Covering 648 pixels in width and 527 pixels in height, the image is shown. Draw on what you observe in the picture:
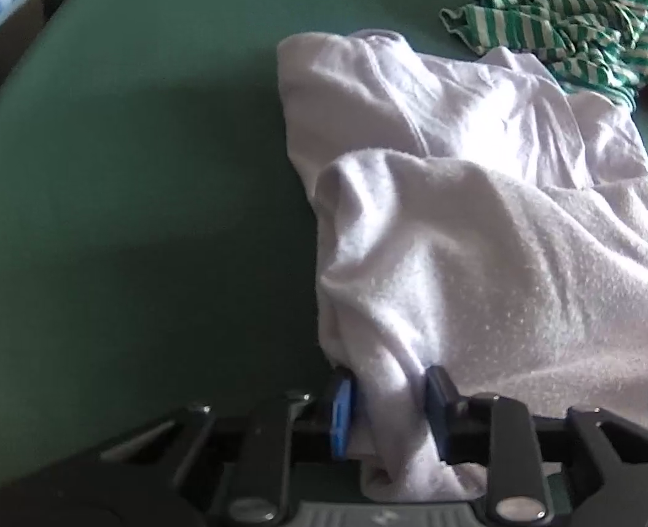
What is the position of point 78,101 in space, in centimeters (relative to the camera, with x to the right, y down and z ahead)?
(-16.7, -10.5, 26.0)

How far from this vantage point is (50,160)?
0.23m

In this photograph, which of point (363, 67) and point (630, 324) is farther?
point (363, 67)

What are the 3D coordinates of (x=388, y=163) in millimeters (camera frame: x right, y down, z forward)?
(28, -44, 200)

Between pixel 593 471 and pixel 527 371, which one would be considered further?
pixel 527 371

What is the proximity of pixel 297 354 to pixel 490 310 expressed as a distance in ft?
0.27

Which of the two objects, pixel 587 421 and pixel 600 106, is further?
pixel 600 106

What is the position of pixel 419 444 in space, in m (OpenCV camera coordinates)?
(0.030, 0.059, 0.139)

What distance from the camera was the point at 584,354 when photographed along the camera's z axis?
17.8 cm

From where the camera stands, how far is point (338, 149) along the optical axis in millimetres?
222

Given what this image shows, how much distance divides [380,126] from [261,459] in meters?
0.17

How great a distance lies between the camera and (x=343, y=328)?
15.7cm

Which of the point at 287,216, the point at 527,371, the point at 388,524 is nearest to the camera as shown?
the point at 388,524

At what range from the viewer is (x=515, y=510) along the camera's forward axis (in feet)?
0.19

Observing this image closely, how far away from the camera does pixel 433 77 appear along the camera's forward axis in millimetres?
259

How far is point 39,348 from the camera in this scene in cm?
16.8

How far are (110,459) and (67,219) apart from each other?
171 millimetres

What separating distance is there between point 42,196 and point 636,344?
317 mm

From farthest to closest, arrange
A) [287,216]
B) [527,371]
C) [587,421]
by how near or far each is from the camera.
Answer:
1. [287,216]
2. [527,371]
3. [587,421]

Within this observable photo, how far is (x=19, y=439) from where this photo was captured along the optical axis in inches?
5.70

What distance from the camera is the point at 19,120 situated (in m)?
0.24

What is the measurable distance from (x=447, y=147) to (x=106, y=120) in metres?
0.20

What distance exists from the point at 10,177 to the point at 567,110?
1.229 ft
